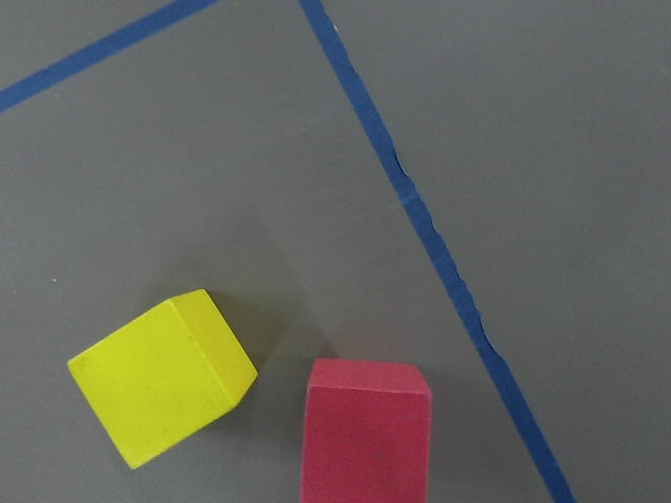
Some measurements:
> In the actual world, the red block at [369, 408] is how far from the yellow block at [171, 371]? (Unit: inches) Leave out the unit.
3.1
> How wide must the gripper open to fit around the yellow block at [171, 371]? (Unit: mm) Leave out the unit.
66
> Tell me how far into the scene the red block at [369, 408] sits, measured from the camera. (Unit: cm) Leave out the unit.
18.8
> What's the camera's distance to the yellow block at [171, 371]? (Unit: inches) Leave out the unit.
7.5
